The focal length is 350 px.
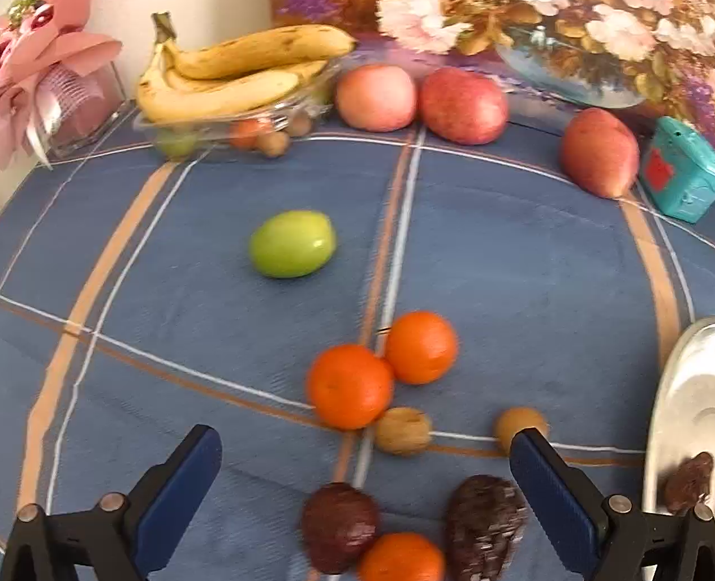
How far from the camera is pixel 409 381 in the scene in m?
0.163

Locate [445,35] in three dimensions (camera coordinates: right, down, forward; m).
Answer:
(0.083, -0.250, 0.263)

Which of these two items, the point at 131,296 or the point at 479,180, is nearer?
the point at 131,296

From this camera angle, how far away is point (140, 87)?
24.7 centimetres

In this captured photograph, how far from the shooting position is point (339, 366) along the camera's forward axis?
0.151 m

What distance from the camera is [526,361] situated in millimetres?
177

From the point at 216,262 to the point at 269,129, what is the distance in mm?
124

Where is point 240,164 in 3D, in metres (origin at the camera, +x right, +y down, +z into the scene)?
(-0.103, -0.113, 0.281)

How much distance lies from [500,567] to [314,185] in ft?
0.879

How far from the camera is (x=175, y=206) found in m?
0.261

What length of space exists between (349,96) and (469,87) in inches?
4.02

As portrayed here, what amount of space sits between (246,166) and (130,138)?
230mm

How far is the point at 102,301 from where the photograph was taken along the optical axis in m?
0.215

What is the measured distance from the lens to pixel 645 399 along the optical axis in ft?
0.510

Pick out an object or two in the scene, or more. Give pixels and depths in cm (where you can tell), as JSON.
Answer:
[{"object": "worktop", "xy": [526, 244], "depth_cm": 21.7}, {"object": "small brown fruit", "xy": [520, 426]}]

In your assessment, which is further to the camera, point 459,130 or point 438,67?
point 438,67

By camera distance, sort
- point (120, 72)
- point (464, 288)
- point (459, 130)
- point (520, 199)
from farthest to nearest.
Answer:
point (120, 72) > point (459, 130) > point (520, 199) > point (464, 288)

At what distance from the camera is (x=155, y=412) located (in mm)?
170
